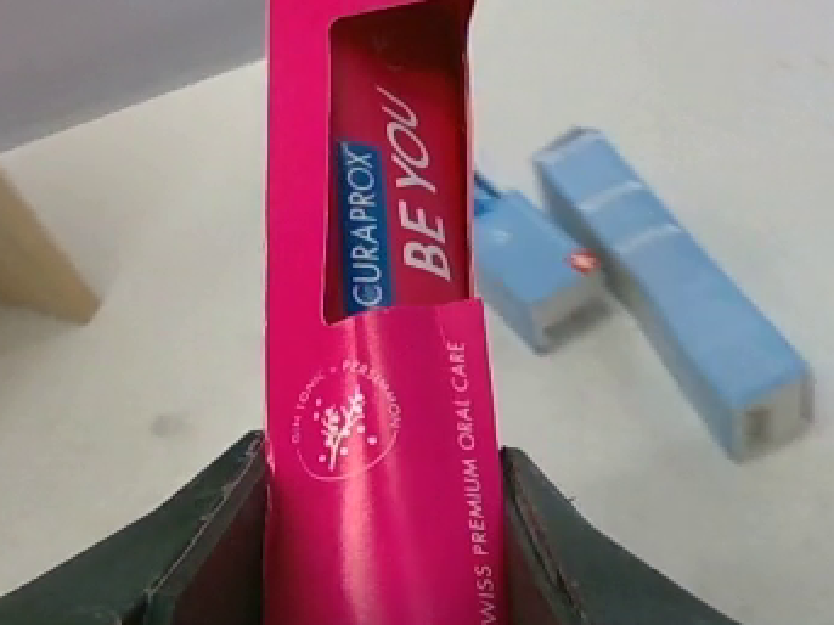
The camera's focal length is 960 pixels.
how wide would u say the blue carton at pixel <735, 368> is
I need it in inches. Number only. 1.4
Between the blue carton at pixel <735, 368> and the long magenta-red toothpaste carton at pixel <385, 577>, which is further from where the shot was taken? blue carton
